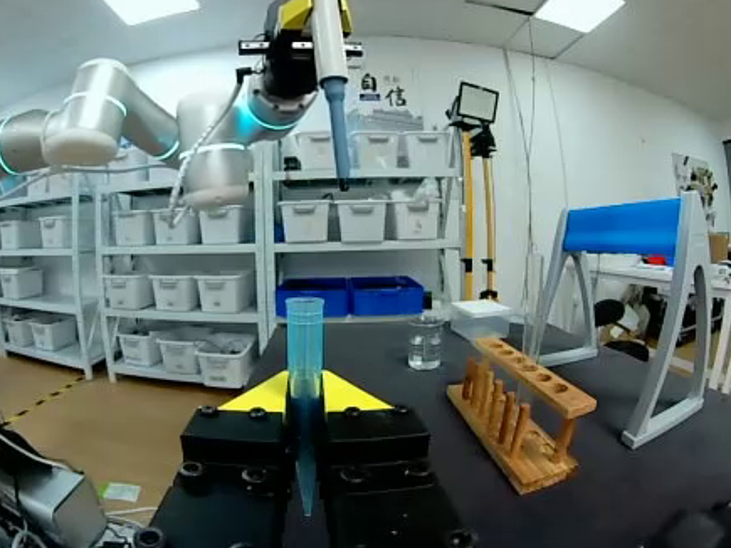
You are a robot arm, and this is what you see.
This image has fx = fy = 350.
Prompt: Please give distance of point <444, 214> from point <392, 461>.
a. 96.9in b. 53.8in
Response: a

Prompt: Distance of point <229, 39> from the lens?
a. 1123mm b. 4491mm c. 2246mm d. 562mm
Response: c

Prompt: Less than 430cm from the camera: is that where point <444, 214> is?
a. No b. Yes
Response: b

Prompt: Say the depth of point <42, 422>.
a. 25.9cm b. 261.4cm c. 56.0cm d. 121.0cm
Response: d

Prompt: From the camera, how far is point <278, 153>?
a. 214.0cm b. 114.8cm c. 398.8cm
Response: a

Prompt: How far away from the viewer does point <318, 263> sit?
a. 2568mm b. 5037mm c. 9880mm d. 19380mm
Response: a

